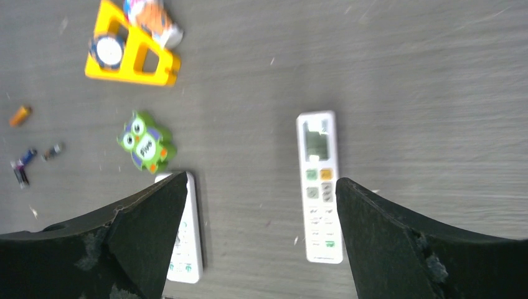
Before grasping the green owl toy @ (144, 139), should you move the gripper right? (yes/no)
No.
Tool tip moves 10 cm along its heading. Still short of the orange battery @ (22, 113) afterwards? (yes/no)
Yes.
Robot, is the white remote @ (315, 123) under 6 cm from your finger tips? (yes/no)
No.
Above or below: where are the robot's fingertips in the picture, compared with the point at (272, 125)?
Below.
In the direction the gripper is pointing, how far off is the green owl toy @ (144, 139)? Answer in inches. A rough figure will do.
About 5 in.
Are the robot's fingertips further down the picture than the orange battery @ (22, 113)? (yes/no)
Yes.
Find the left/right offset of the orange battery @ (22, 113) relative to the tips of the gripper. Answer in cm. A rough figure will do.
Left: 36 cm.
